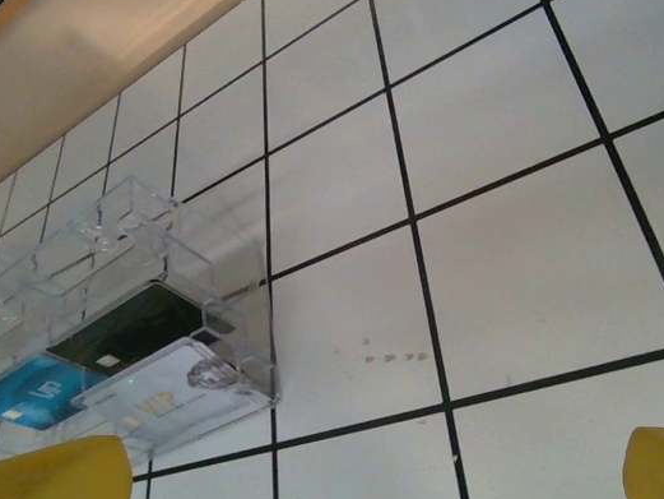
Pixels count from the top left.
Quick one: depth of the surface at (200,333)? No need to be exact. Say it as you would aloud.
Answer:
Twenty-five centimetres
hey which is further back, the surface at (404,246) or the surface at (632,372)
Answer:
The surface at (404,246)
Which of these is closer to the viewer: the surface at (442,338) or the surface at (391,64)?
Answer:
The surface at (442,338)
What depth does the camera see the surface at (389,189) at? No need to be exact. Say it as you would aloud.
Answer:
Twenty-nine centimetres
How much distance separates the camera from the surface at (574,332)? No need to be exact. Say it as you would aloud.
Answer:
Twenty centimetres
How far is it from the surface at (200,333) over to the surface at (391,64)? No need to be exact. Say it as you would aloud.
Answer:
Twenty centimetres
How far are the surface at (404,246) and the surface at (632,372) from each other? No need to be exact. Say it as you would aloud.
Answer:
Twelve centimetres
